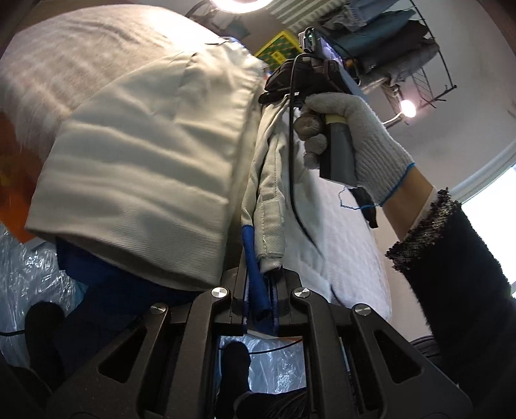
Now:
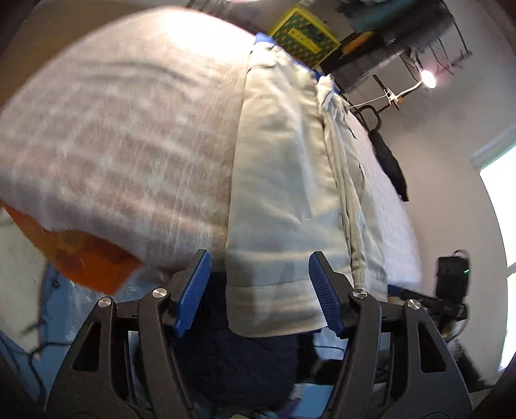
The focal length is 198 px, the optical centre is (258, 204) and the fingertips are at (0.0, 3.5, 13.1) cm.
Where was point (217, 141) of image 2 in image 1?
[122, 70]
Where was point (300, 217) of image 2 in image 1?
[152, 109]
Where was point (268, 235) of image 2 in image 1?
[102, 110]
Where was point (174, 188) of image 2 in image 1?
[65, 83]
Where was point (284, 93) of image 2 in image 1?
[217, 60]
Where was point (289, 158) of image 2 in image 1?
[175, 75]
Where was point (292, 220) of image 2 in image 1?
[141, 108]
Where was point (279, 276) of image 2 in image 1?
[100, 148]
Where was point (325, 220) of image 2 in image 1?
[194, 133]
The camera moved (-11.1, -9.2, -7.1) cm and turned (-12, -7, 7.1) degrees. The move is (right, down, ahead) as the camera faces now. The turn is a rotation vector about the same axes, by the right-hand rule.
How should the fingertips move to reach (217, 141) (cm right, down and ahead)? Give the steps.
Match in image 1: (122, 70)
Lens distortion: too large to triangulate
Depth by eye ~ 19.9 cm
Right of the camera ~ -4.3 cm
Down from the camera ~ -6.6 cm
From the fingertips = (right, down, depth) - fingertips = (-4.3, -6.6, 19.9) - (0.0, 3.5, 13.1) = (-4.3, -10.1, 6.8) cm
Between the fingers? no
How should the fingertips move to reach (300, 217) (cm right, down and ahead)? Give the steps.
Match in image 1: (152, 109)
Lens distortion: too large to triangulate
Depth by eye ~ 19.0 cm
Right of the camera = (x - centre x) * depth / focal length = (300 - 258) * 19.0 / 198 = 4.0 cm
Down from the camera = (y - centre y) * depth / focal length = (217 - 204) * 19.0 / 198 = 1.2 cm
From the fingertips = (right, down, depth) - fingertips = (4.0, 1.2, 19.0) - (0.0, 3.5, 13.1) = (4.0, -2.3, 5.9) cm
Between the fingers? no
